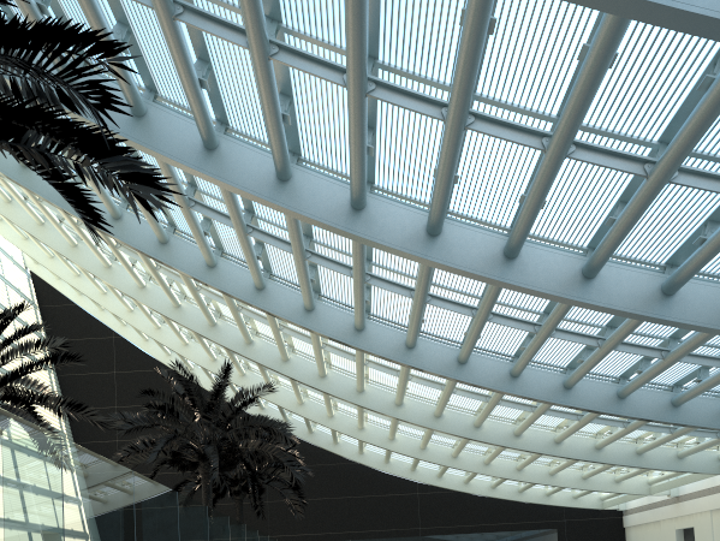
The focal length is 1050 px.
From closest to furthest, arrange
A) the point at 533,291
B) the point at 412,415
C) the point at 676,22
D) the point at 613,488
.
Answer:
the point at 676,22
the point at 533,291
the point at 412,415
the point at 613,488

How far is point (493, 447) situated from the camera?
89.6 ft

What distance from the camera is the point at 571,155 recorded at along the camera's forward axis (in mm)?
9953

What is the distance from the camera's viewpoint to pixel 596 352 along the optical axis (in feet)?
52.2

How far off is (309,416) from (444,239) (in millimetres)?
18432

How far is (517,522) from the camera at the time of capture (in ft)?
118

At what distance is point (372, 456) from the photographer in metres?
36.2

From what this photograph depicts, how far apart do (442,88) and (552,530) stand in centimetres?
2718

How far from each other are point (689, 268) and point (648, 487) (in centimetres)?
1981

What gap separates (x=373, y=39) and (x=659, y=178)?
282 cm

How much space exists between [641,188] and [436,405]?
15602 millimetres

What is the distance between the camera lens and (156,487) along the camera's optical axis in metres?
12.9

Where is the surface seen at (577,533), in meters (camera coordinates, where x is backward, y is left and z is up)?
(-35.89, -7.68, -9.11)

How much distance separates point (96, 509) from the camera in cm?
984

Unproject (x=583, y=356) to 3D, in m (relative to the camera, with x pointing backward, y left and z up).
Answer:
(-17.10, -3.63, -1.38)

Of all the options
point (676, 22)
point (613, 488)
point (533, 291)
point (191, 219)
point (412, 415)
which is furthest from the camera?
point (613, 488)

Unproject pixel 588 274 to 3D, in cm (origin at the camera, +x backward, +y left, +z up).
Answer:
(-1255, -268, -6)

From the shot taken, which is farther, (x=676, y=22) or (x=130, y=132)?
(x=130, y=132)

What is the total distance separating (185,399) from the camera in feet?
85.1

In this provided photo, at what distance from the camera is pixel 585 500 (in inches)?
1406

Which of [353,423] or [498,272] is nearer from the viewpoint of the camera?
[498,272]

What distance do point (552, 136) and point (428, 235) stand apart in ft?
11.0
